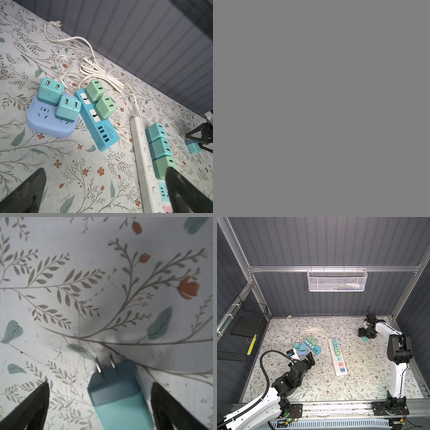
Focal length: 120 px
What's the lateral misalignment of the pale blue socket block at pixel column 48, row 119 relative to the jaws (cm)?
left 11.1
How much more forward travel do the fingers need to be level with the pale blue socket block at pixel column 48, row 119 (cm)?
14.4
